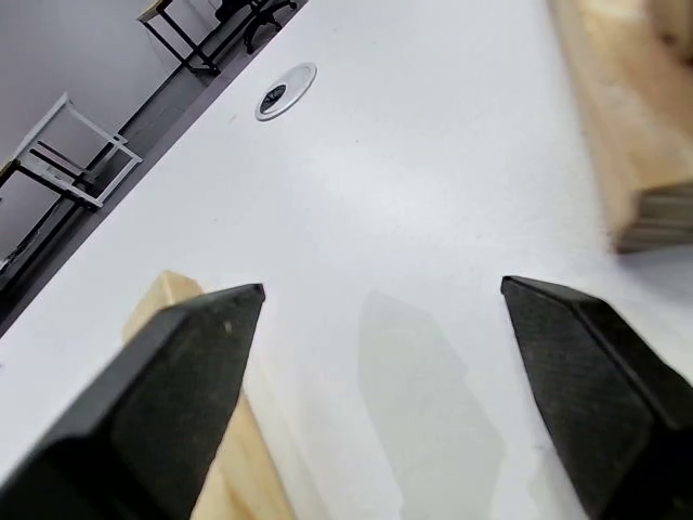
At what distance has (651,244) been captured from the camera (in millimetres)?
94

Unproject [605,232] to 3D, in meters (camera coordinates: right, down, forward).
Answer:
(0.079, -0.014, 0.104)

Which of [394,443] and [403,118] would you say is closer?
[394,443]

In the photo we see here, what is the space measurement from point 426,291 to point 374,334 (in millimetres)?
26

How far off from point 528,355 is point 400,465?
5.3cm

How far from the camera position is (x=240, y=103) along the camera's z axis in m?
0.326

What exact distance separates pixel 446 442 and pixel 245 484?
2.62 inches

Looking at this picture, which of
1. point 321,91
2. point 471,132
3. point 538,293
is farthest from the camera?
point 321,91

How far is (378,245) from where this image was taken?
15.2 cm

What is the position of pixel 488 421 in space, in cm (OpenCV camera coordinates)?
(3.8, 4.2, 9.6)

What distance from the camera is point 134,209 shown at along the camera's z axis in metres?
0.328

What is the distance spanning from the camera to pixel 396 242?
147 millimetres

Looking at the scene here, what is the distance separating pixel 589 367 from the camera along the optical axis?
0.203ft

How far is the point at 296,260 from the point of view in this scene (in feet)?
0.584

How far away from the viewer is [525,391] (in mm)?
95

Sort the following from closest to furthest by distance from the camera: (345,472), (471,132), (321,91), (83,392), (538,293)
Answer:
(83,392) < (538,293) < (345,472) < (471,132) < (321,91)

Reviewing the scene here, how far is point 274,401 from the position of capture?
138 millimetres

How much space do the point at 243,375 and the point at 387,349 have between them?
56 mm

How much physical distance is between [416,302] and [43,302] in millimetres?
396

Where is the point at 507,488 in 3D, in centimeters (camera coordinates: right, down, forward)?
(3.9, 5.6, 8.7)

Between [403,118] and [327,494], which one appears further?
[403,118]

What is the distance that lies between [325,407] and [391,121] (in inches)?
6.27

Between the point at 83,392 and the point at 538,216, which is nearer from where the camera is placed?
the point at 83,392
